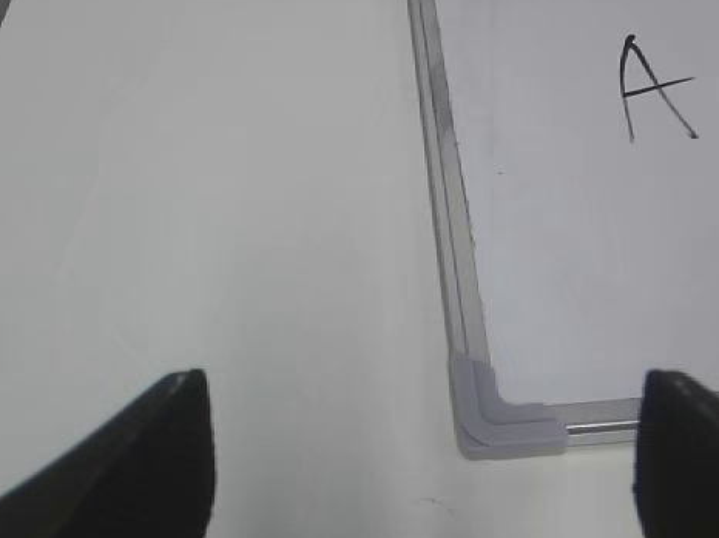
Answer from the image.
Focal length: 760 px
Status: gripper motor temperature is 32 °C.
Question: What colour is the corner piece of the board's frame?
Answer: The corner piece is grey.

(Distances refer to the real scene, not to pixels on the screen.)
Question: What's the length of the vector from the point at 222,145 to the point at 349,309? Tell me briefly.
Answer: approx 154 mm

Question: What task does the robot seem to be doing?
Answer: It seems to be writing on or wiping a small whiteboard.

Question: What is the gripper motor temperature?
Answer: The gripper motor temperature is 32 °C.

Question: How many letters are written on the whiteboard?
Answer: Just one

